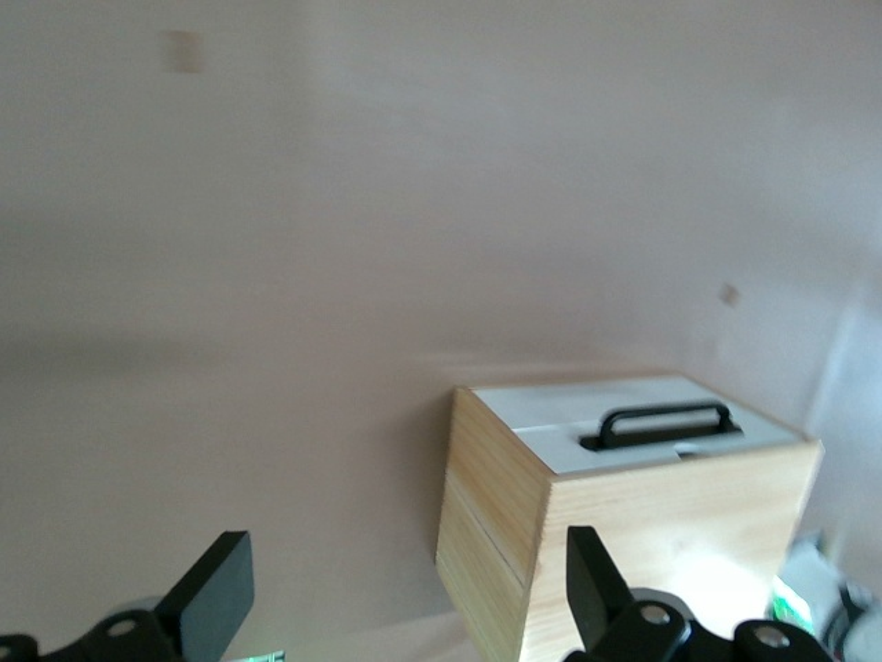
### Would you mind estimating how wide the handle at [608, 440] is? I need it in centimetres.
3.9

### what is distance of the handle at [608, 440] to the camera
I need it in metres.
0.503

